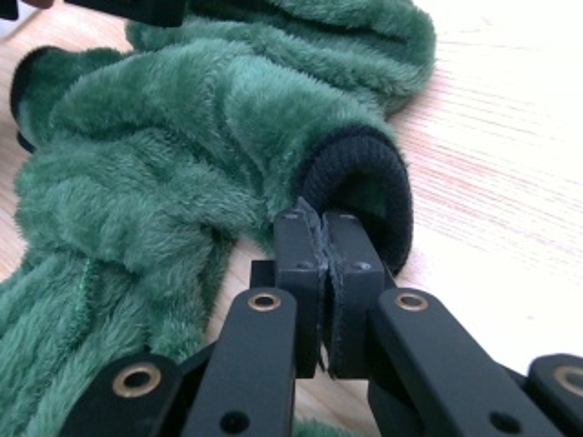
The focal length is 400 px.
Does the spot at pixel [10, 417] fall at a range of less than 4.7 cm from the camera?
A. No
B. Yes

A

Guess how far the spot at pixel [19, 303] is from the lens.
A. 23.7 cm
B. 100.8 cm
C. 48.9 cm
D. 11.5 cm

D

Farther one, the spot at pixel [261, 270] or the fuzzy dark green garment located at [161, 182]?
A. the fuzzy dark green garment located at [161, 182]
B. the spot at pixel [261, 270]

A

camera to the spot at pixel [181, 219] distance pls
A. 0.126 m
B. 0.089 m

A

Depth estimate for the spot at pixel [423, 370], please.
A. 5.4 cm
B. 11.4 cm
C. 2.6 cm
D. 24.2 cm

A

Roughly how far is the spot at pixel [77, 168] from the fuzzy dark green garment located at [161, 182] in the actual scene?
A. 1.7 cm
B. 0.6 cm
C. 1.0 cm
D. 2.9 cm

D

